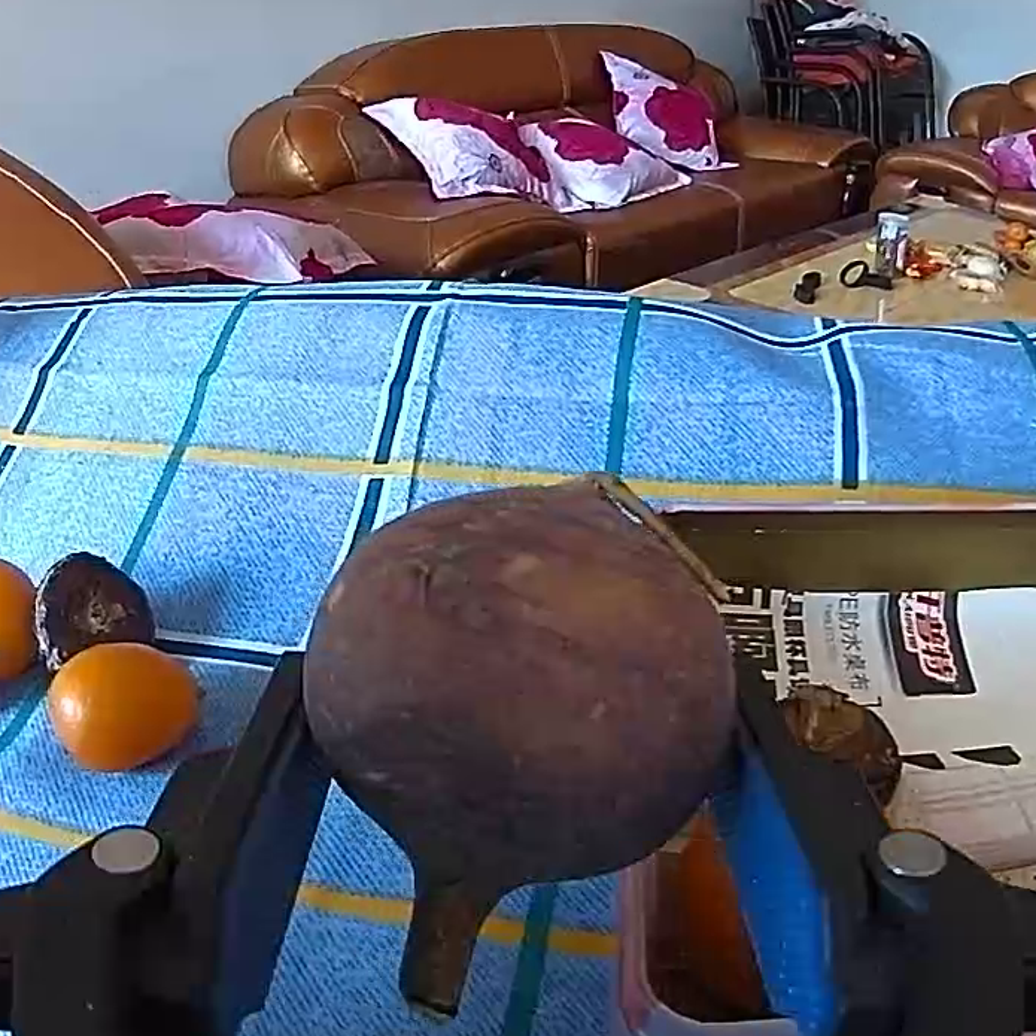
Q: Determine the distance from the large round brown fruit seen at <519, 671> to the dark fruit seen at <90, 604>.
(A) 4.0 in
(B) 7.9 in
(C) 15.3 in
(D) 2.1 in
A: (B)
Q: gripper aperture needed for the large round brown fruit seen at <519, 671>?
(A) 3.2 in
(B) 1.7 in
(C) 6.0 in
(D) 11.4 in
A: (B)
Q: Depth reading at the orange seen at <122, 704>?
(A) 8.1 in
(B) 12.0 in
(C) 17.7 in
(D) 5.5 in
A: (A)
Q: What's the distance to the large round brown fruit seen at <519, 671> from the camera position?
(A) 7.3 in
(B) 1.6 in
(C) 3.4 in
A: (C)
